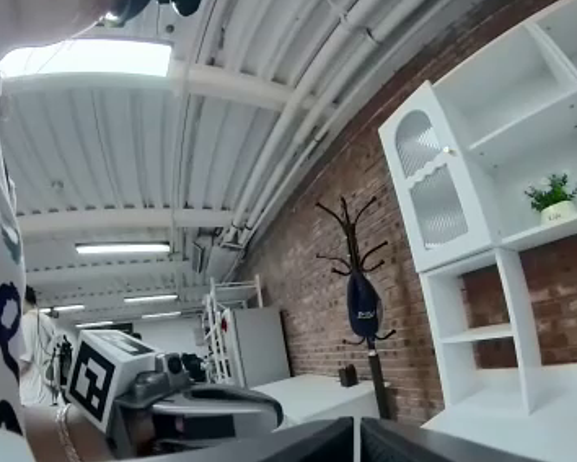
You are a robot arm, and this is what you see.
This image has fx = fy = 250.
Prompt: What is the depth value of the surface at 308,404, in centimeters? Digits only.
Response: 115

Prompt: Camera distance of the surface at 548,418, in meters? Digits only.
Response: 0.27

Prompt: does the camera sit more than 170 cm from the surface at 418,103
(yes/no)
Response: no

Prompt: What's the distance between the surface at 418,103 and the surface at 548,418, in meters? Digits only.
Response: 1.13

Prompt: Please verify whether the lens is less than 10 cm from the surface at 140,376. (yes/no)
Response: no

